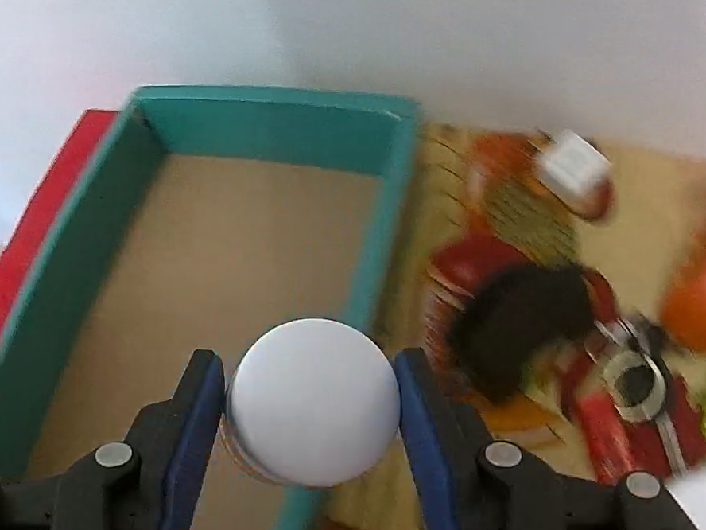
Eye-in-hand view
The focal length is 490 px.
required jaw opening for the white jar near <313, 402> (centimetres): 3.9
distance from camera to the black case near <522, 330> (centimetres): 19.3
point-to-point distance the black case near <522, 330>–the teal box near <379, 251> (centimetres): 7.2
the teal box near <379, 251> observed depth (centimetres): 20.7
